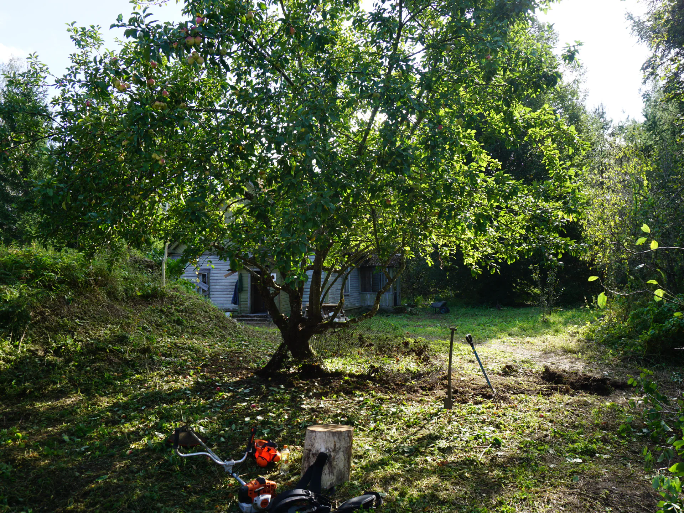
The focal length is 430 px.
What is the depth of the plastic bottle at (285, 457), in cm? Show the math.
Endpoints: (285, 444), (284, 474)
True size: about 30.6 cm
Apparent size = sqrt((285 - 284)^2 + (474 - 444)^2) = 30 px
Depth = focal length * true size / apparent size = 430 * 30.6 / 30 = 438.6 cm
